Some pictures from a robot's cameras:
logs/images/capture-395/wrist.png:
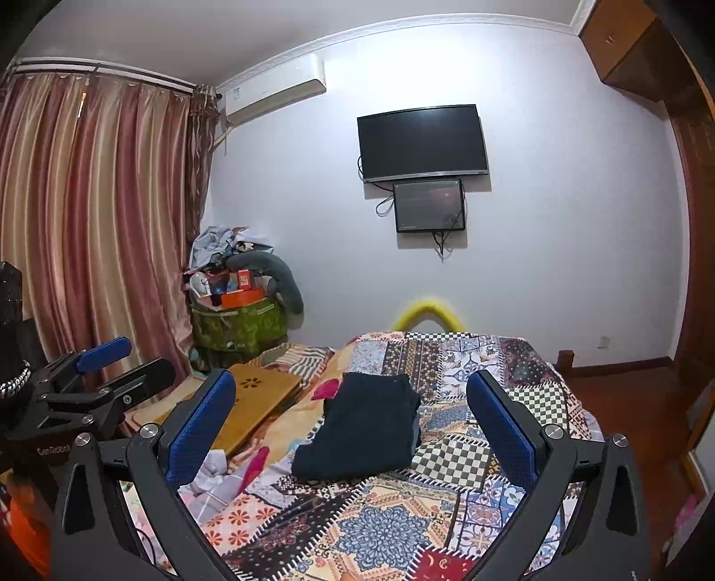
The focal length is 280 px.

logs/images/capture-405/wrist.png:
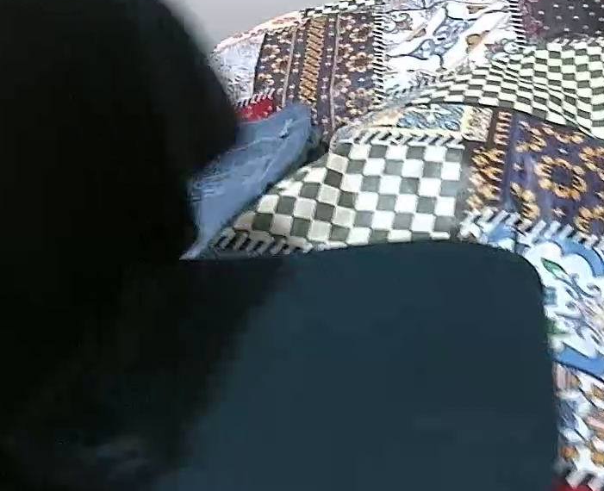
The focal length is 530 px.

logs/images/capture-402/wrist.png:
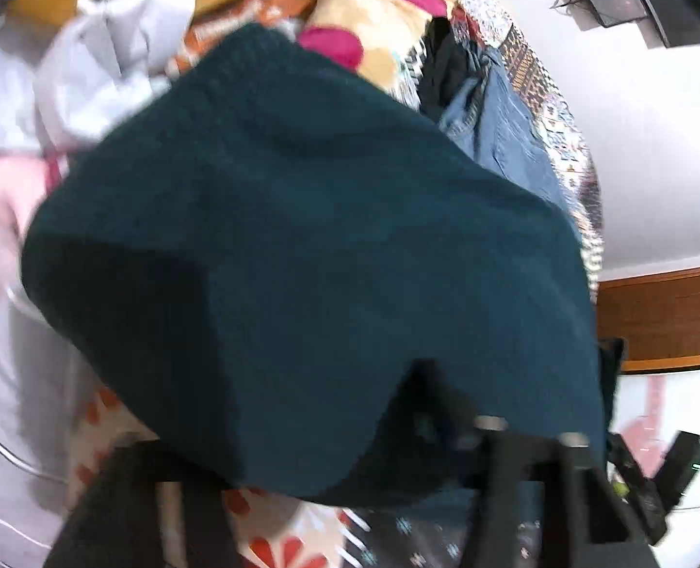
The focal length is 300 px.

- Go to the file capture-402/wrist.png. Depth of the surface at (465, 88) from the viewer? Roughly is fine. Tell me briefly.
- Depth: 0.3 metres.
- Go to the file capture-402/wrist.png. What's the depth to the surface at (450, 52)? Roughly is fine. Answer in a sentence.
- It's roughly 0.3 metres from the lens.
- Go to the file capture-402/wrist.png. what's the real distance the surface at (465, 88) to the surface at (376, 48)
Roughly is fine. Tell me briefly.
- Estimated: 0.1 metres.
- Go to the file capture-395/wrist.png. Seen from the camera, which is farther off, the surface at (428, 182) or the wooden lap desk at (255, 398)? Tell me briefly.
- The surface at (428, 182).
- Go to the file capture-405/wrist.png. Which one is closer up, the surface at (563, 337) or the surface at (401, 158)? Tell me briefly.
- Closer: the surface at (563, 337)
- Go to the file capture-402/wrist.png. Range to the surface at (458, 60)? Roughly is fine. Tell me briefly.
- 0.3 metres from the camera.
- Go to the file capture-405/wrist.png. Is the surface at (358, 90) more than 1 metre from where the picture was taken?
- Nope.
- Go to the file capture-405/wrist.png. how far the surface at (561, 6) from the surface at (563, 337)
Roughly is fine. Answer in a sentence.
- That's roughly 0.5 metres.
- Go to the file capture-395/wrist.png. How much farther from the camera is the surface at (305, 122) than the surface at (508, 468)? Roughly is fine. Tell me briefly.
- Around 1.6 metres, I think.
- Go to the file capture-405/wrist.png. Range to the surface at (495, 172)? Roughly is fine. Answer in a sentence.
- The depth is 0.4 metres.
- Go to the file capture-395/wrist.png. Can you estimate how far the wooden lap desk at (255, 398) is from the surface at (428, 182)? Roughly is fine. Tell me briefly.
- Just about 1.4 metres.
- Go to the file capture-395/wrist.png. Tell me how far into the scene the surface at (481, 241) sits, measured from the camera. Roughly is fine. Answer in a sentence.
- The depth is 1.4 metres.
